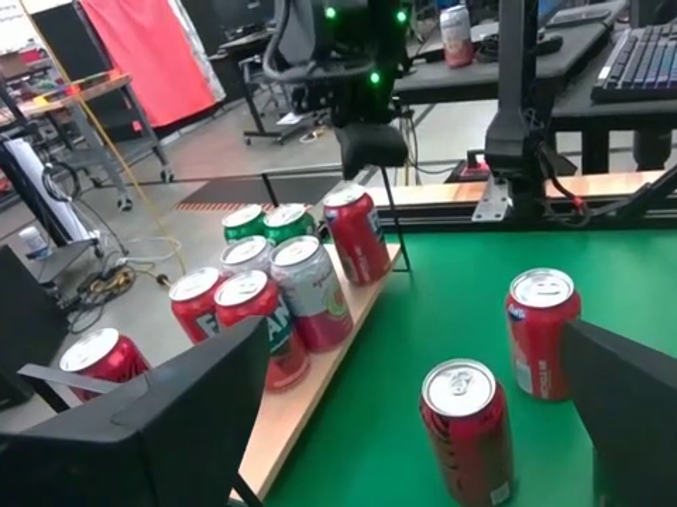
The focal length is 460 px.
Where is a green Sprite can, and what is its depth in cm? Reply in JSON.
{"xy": [289, 223], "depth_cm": 54.5}
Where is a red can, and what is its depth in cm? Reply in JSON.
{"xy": [105, 358], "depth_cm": 41.3}
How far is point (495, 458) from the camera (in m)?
0.34
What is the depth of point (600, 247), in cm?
62.7
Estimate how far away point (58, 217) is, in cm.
309.4
